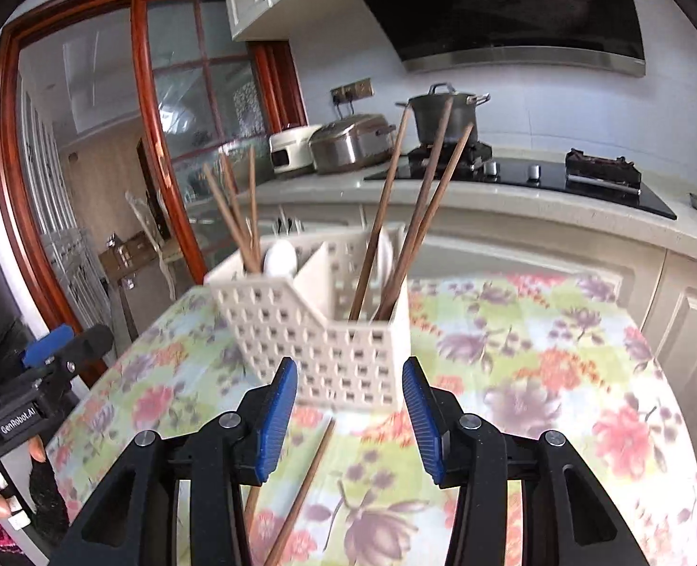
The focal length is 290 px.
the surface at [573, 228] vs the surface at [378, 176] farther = the surface at [378, 176]
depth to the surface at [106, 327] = 0.131 m
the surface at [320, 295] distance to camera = 0.249 m
